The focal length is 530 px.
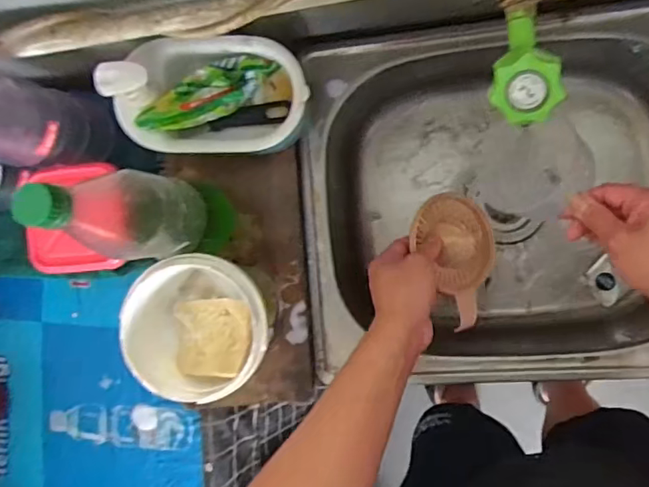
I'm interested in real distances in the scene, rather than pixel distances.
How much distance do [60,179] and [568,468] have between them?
63.7 centimetres

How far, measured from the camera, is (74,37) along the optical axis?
501 millimetres

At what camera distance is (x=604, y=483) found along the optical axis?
0.544m

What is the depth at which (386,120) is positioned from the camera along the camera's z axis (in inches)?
29.21

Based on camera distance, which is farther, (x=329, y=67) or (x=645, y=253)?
(x=329, y=67)

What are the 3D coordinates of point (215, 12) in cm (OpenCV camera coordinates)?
(-9.0, -19.6, 46.0)

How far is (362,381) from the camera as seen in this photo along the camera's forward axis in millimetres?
444

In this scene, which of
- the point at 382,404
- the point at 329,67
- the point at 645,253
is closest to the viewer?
the point at 645,253

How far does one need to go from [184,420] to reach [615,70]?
27.21 inches

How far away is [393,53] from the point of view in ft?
1.985

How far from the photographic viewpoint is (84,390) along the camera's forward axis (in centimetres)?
72.0

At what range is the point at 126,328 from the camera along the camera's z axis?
0.518 meters

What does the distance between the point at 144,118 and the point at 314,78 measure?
0.191 metres

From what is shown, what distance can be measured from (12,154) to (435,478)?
0.567 meters

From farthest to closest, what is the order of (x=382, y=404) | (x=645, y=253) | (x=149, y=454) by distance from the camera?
1. (x=149, y=454)
2. (x=382, y=404)
3. (x=645, y=253)

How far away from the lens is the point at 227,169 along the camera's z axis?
622 mm

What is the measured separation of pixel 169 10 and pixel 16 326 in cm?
49.7

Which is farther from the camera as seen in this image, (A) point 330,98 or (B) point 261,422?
(B) point 261,422

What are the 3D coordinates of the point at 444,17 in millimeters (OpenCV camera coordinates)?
(135, -251, 572)

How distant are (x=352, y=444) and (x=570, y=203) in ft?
0.906

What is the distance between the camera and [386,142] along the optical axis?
2.442 feet

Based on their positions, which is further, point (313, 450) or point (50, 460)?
point (50, 460)

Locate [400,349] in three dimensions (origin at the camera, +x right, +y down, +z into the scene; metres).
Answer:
(0.069, 0.093, 0.468)
